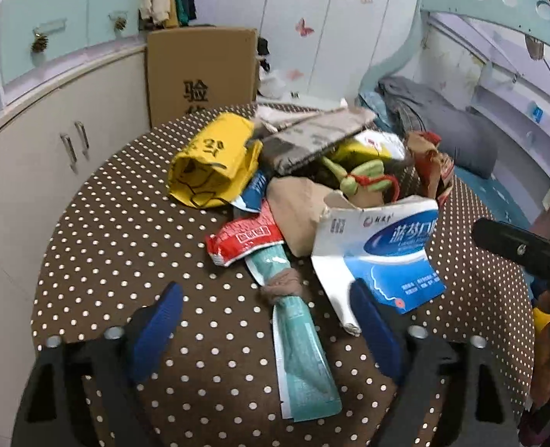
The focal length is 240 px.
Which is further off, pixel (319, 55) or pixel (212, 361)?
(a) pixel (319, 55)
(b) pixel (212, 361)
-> a
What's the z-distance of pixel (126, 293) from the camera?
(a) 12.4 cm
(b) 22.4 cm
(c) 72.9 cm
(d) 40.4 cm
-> a
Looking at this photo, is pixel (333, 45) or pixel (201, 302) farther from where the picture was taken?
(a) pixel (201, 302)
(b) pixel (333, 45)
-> b
